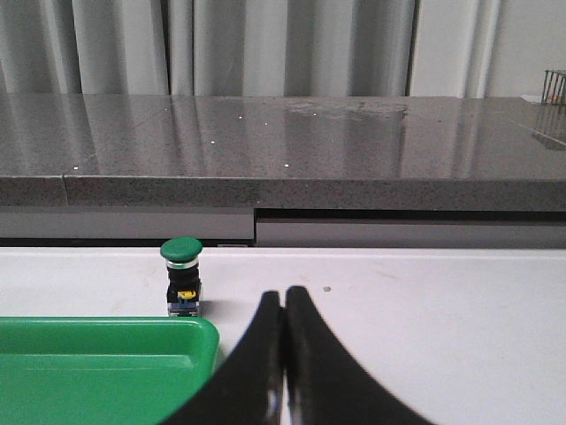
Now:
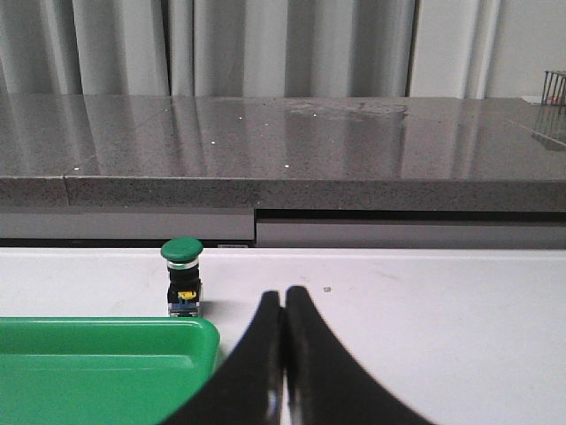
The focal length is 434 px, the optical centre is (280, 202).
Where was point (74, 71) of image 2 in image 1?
[74, 71]
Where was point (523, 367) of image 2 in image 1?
[523, 366]
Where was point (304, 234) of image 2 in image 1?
[304, 233]
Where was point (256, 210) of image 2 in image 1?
[255, 209]
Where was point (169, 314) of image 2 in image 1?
[168, 314]
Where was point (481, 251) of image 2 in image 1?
[481, 250]
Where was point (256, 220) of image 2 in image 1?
[256, 220]
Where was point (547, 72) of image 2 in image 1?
[547, 71]
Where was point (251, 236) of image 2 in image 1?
[251, 236]
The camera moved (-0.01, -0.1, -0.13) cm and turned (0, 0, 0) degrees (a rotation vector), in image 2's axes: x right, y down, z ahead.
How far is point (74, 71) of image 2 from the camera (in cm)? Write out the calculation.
Match in image 1: (74, 71)
Lens distortion: small
With the camera's turn undone = (74, 71) rotated by (0, 0, 0) degrees = (74, 71)
Shift in x = 74 - 74 = 0 px, too small to triangulate
Depth by eye ≈ 109.5 cm
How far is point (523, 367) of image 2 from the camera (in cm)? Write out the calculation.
Match in image 1: (523, 366)
Lens distortion: small
With the camera's turn undone = (523, 366) rotated by (0, 0, 0) degrees = (523, 366)
Shift in y = 366 - 367 = -1 px, too small to triangulate
Depth by eye ≈ 37.6 cm
